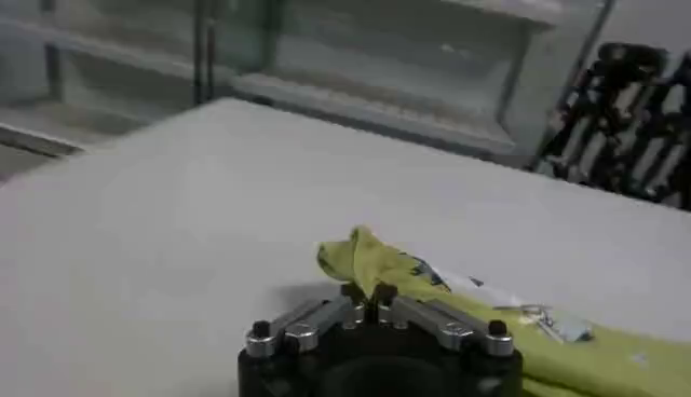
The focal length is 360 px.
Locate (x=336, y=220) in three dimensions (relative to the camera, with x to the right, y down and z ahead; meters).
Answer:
(-0.010, 0.018, 0.362)

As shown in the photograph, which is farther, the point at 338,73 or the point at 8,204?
the point at 338,73

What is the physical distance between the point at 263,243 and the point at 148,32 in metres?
1.455

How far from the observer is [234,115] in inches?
22.78

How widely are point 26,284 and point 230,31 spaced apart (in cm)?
100.4

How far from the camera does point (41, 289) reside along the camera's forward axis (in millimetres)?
219

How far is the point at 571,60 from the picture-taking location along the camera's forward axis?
0.882m

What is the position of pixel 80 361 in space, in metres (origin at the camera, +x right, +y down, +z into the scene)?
(-0.139, 0.083, 0.185)

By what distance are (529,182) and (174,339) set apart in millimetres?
565

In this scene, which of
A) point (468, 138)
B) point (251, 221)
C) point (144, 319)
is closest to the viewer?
point (144, 319)

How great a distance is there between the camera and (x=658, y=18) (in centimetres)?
135.7

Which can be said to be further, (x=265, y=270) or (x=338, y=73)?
(x=338, y=73)

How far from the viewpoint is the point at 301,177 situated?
43.5cm

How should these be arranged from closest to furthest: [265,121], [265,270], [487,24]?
[265,270] → [265,121] → [487,24]

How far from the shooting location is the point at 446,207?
44.4 cm

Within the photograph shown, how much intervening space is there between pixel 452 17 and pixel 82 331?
1400 millimetres

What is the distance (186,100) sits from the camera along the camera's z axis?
1.257m

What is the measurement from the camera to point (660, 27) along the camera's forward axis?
136.6 cm

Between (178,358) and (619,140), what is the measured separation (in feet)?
4.114

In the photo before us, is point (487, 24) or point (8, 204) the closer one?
point (8, 204)

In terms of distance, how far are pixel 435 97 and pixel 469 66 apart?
0.528ft

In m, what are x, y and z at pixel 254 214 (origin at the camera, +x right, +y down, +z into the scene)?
(-0.089, 0.011, 0.344)

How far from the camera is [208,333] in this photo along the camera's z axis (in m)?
0.216
